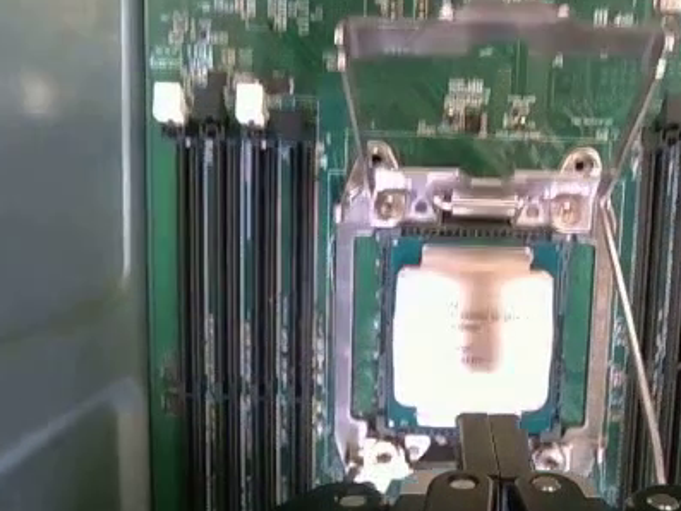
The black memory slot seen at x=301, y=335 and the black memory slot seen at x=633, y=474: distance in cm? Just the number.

10.1

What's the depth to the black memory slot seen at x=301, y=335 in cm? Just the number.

18.7

